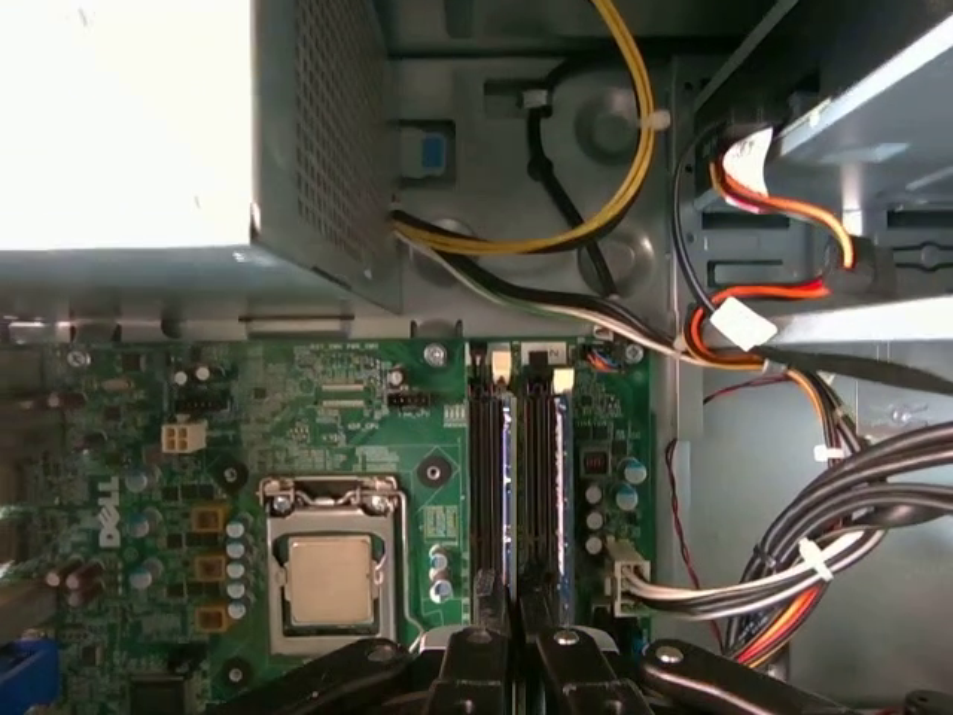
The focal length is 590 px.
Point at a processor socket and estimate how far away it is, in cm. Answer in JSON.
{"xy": [331, 572], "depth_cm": 21.3}
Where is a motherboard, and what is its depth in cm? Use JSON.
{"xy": [359, 419], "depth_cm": 21.8}
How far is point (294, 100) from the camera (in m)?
0.091
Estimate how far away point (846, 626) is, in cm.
24.0
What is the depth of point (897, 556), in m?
0.239
